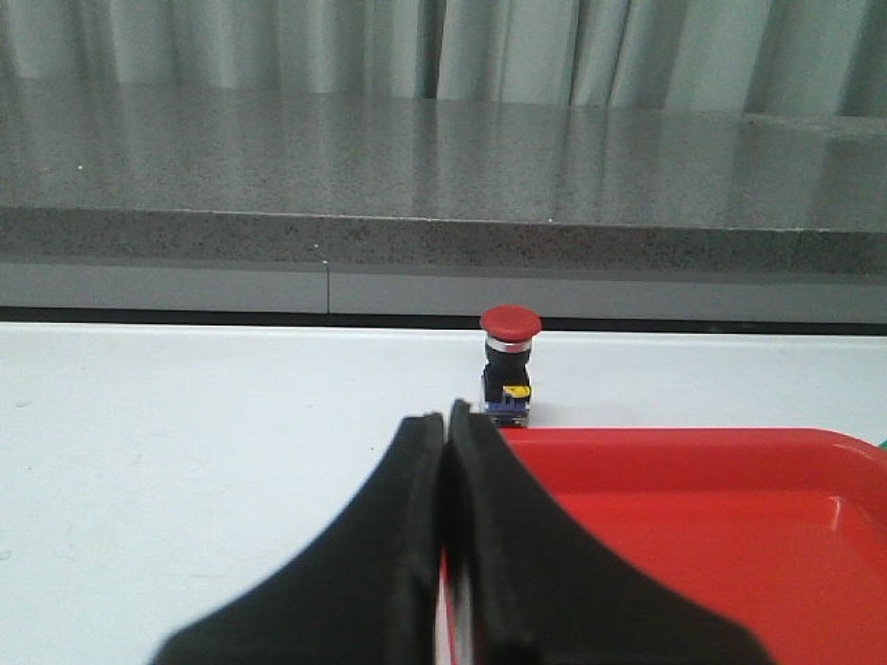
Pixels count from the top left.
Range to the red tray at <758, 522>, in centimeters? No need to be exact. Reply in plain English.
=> From the viewpoint of this photo, the red tray at <758, 522> is 38 cm away.
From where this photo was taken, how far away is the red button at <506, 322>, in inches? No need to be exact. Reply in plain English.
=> The camera sees the red button at <506, 322> at a depth of 17 in.
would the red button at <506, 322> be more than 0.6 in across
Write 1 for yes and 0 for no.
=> 1
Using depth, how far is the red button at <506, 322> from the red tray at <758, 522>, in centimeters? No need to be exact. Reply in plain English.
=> The red button at <506, 322> and the red tray at <758, 522> sit about 18 cm from each other.
